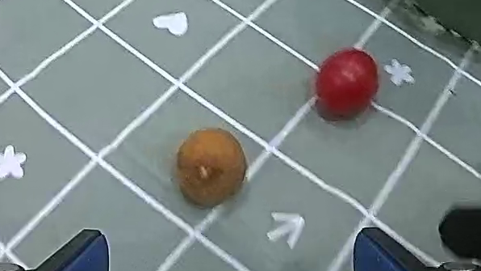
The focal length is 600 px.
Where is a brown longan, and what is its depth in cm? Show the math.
Location: (211, 166)
Edge pixels: (210, 128), (210, 208)
Apparent span = 208 - 128 = 80 px
Real span ≈ 2.9 cm
Distance from the camera = focal length × real span / apparent span = 600 × 2.9 / 80 = 21.8 cm
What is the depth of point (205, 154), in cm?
20.8
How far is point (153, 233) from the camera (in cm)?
21.1
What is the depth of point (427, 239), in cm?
22.3
